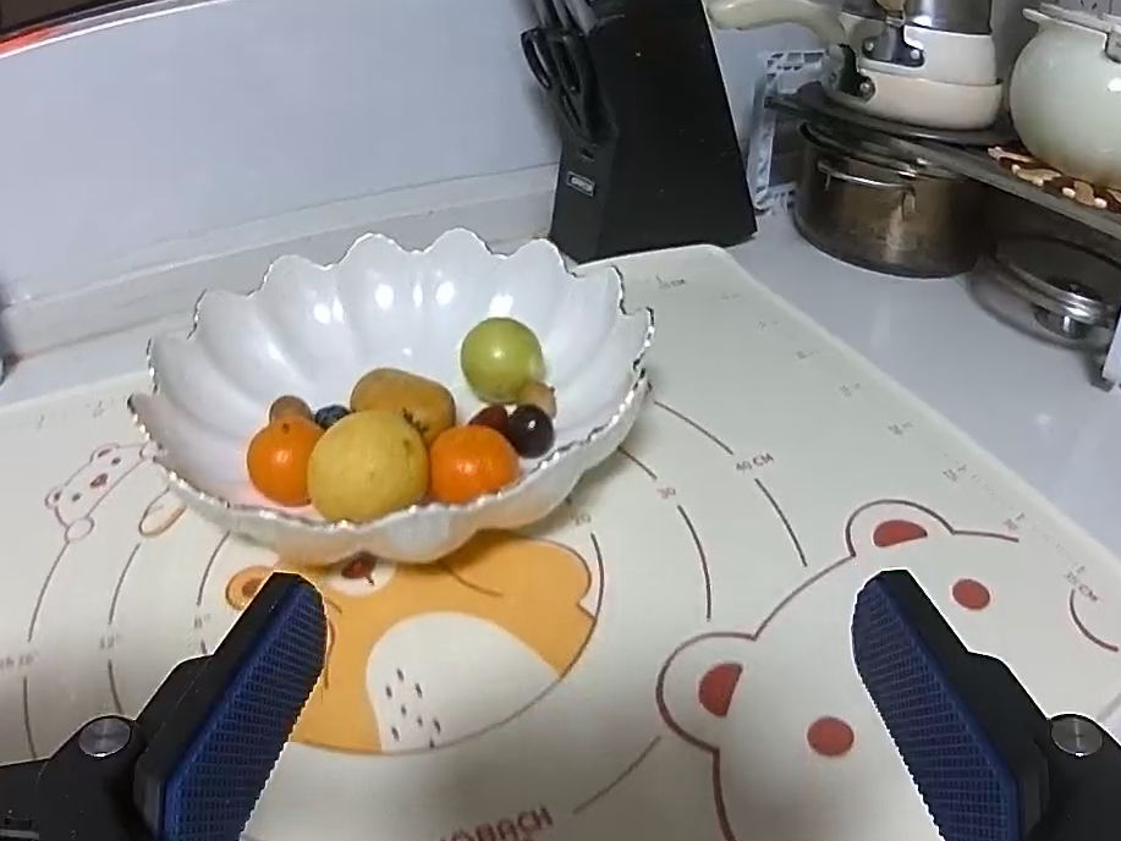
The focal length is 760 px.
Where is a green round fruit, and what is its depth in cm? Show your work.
Position in the image: (499, 353)
Opposite edges: (469, 383), (533, 333)
Size in the image = √((533 − 469)² + (383 − 333)²) = 81 px
Real size ≈ 4.7 cm
Distance from the camera = focal length × real size / size in the image = 760 × 4.7 / 81 = 44.1 cm
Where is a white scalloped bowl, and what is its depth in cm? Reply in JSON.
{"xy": [316, 326], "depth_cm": 47.9}
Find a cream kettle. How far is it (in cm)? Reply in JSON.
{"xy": [1097, 89], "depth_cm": 43.4}
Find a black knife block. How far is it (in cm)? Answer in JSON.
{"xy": [661, 171], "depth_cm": 59.3}
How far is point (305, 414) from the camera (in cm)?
40.2
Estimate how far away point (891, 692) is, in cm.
9.6
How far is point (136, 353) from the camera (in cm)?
51.2
